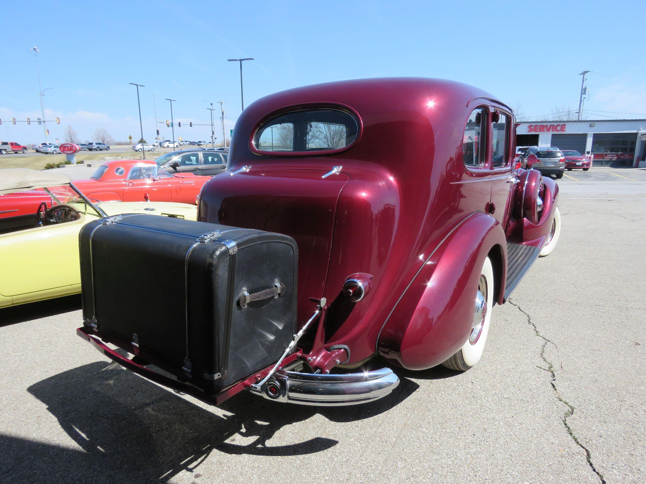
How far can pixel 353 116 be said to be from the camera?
2.88 meters

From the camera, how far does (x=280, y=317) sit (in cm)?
215

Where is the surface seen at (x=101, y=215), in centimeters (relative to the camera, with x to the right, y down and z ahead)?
(-239, -29, 456)

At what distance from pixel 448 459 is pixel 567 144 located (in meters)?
40.9

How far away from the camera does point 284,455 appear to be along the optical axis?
2.32 m

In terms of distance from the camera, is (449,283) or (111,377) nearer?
(449,283)

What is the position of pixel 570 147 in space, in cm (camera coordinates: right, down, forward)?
(2113, -810, 3619)

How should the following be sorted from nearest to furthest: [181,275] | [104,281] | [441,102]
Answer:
1. [181,275]
2. [104,281]
3. [441,102]

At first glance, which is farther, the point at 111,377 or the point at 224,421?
the point at 111,377

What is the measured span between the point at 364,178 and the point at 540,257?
4781 mm

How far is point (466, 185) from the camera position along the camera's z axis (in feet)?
9.90

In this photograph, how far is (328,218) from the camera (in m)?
2.37

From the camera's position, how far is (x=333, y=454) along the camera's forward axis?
2.31 m

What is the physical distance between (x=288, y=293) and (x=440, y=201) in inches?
48.0

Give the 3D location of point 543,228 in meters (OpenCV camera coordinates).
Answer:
(2.55, -0.16, 4.91)

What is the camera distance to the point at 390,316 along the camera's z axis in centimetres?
244

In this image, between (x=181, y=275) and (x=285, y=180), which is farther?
(x=285, y=180)

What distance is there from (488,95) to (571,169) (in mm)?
29821

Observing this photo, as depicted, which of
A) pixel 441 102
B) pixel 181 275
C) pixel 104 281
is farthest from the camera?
pixel 441 102

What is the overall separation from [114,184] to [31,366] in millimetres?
5337

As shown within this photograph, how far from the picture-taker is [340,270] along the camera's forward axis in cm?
236

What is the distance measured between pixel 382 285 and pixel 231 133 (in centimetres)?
235

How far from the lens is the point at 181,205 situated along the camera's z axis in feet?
19.4
